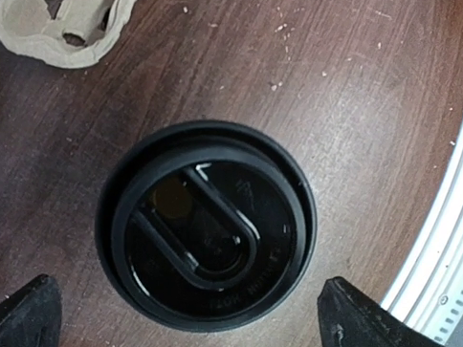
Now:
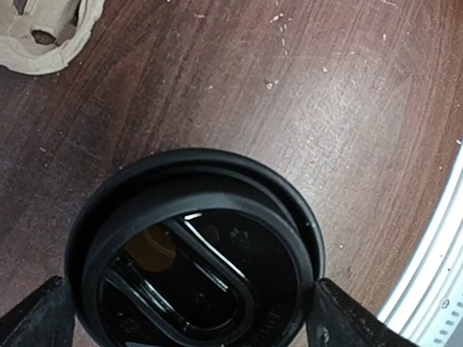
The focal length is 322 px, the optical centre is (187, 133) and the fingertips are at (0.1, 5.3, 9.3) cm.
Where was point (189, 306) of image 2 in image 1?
[201, 250]
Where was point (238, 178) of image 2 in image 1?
[244, 146]
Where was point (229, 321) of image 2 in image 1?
[235, 264]
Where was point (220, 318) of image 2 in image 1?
[228, 261]
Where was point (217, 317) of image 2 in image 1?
[226, 261]
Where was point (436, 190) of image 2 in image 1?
[432, 187]
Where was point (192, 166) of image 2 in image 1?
[205, 136]
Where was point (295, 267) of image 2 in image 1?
[290, 216]
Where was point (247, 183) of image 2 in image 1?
[251, 150]
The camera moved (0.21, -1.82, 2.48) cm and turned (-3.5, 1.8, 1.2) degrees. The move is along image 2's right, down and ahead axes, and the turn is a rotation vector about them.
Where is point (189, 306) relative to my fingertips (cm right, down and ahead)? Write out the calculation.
In image 1: (201, 250)
Lens distortion: too large to triangulate
Depth by eye ≈ 9.0 cm
Right of the camera ≈ 0.0 cm
Down from the camera ≈ 5.4 cm
Offset = (right, down, depth) - fingertips = (0.0, 5.4, 9.0) - (0.1, 5.3, 9.3) = (-0.1, 0.1, -0.3) cm
Between the fingers? yes
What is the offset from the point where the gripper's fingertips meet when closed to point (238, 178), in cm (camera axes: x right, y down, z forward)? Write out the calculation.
In image 1: (244, 146)
Lens distortion: small
With the camera's turn undone = (244, 146) rotated by (3.5, -1.8, -1.2) degrees = (234, 125)
Disparity in y = 125 - 178 = -53 px
Pixels from centre = 125 - 133 = -8 px
Depth = (focal length * move down - pixels from centre * move ahead) / disparity = (322 * (-1.82) - (-8) * 2.48) / (-53) = (-586.04 - (-19.84)) / (-53) = -566.2 / (-53) = 10.7 cm
Right of the camera = (x - centre x) * depth / focal length = (238 - 187) * 10.7 / 322 = 1.7 cm
Down from the camera = (y - centre y) * depth / focal length = (178 - 133) * 10.7 / 322 = 1.5 cm
Offset = (right, down, depth) - fingertips = (1.7, 1.5, 10.7) - (0.1, 5.3, 9.3) = (1.6, -3.8, 1.4) cm
Between the fingers? no
